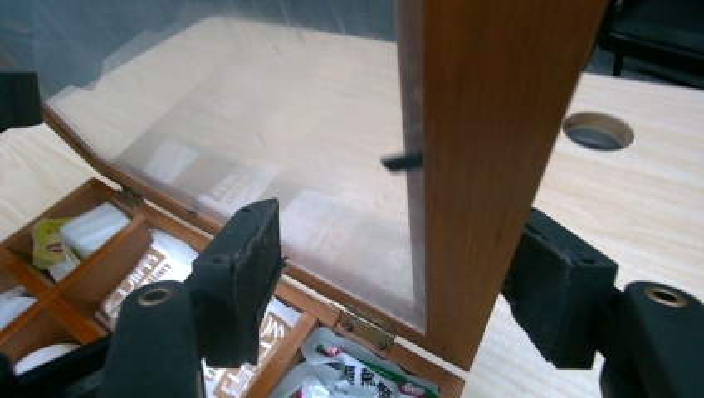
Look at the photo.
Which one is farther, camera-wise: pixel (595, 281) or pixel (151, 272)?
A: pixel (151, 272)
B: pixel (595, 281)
A
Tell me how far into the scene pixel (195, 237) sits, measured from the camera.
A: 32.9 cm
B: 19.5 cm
B
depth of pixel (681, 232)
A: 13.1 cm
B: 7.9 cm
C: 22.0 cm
C
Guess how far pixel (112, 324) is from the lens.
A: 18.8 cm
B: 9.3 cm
A
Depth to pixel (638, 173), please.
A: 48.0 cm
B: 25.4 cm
B
